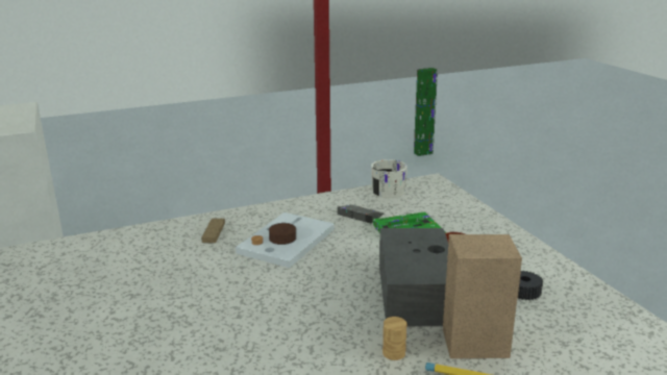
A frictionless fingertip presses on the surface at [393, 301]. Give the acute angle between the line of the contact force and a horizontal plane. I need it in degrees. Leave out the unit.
0
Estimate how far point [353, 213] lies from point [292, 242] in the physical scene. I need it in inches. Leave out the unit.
6
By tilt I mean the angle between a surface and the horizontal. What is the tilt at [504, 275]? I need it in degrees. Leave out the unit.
90
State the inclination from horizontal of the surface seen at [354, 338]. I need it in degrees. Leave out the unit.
0
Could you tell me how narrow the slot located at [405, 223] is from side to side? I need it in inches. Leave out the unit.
1
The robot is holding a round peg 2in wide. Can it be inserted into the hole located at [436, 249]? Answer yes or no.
no
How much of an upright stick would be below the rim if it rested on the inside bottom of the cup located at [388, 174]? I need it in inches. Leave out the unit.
2
